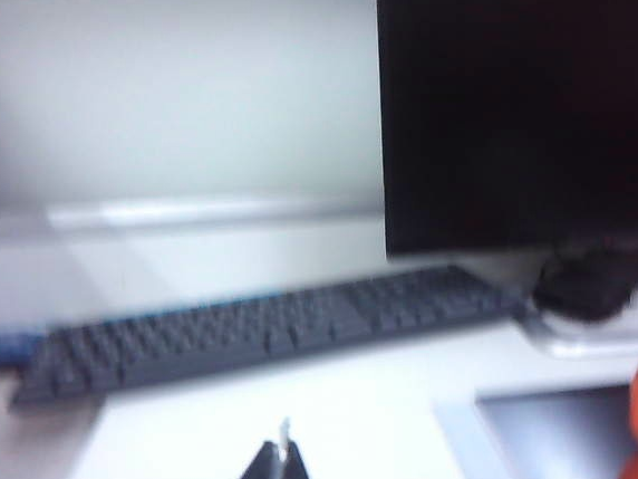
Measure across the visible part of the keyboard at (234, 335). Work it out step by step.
True span ≈ 44.2 cm
Edges: (21, 370), (504, 292)
Span in pixels = sqrt((504 - 21)^2 + (370 - 292)^2) = 489 px
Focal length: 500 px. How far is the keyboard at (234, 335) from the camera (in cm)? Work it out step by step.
Distance from the camera = focal length * true span / span in pixels = 500 * 44.2 / 489 = 45.2 cm
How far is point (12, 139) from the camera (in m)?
0.564
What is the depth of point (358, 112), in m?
0.623
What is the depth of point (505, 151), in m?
0.425
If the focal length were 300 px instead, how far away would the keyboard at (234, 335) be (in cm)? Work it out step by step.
Distance from the camera = focal length * true span / span in pixels = 300 * 44.2 / 489 = 27.1 cm
